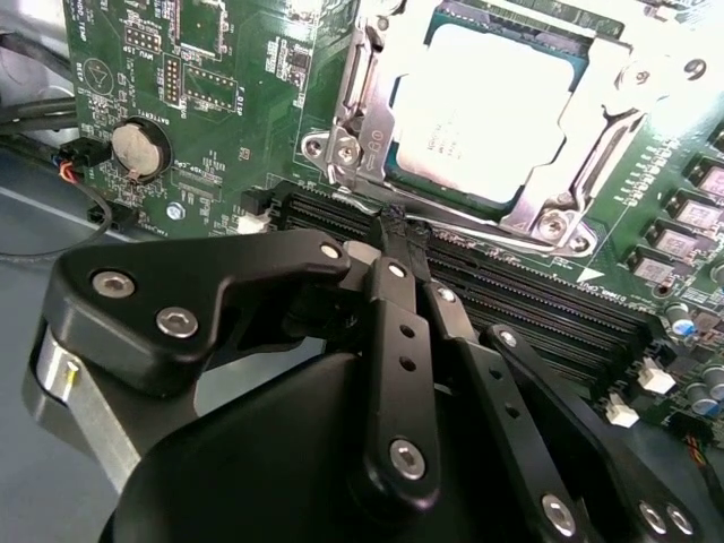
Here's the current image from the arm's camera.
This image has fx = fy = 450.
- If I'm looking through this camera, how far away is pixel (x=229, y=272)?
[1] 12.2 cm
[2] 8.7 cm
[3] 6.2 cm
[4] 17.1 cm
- [2]
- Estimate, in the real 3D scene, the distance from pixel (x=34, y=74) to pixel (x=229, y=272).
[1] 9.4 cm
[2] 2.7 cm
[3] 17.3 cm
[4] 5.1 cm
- [3]
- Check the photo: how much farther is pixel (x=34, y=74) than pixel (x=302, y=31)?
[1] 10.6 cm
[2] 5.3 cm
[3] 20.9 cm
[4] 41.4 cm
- [2]
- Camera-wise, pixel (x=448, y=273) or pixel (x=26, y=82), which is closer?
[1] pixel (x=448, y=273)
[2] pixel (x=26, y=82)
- [1]
